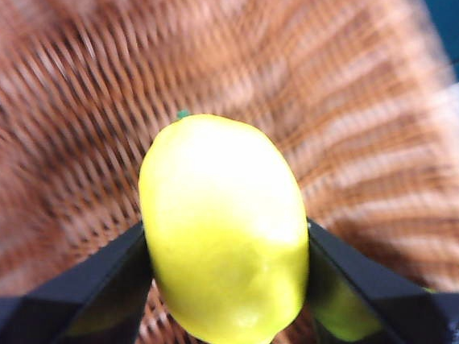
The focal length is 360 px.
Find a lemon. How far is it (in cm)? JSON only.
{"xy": [224, 273], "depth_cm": 9.4}
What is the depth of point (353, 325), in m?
0.089
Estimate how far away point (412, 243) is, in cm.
16.7
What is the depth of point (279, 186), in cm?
10.3
